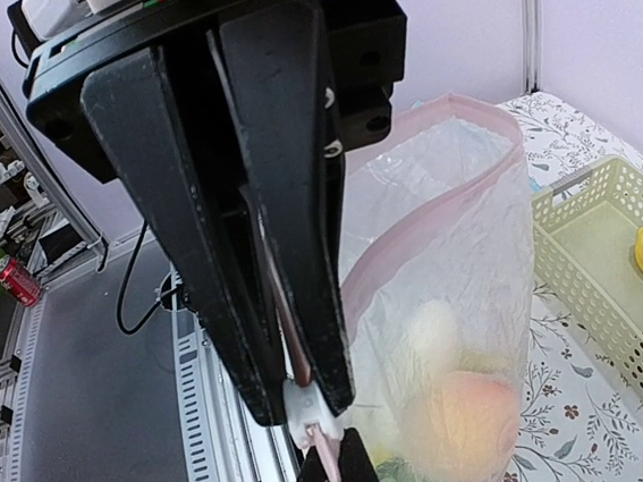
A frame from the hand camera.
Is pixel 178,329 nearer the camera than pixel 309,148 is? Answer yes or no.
No
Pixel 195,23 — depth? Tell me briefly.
Somewhere near 0.065 m.
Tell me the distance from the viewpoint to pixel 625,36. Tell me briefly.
It's about 0.461 m away.
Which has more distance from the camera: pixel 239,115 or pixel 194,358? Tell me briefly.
That's pixel 194,358.
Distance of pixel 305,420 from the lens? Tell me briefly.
Depth: 0.070 m.
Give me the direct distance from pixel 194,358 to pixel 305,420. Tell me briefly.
I'd say 0.468 m.
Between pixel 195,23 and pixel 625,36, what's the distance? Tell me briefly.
Looks like 0.748 m.
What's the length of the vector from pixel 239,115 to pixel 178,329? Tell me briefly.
It comes to 0.529 m.
